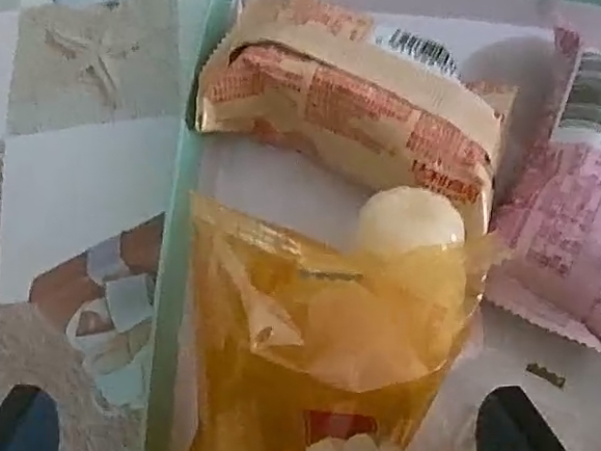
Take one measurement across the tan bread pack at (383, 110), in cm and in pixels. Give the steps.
Physical size ≈ 8.7 cm
Edge pixels: (214, 48), (498, 152)
Size in the image = √((498 - 214)² + (152 - 48)²) = 302 px
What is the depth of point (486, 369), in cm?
14.9
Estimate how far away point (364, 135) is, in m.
0.17
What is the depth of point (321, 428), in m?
0.11
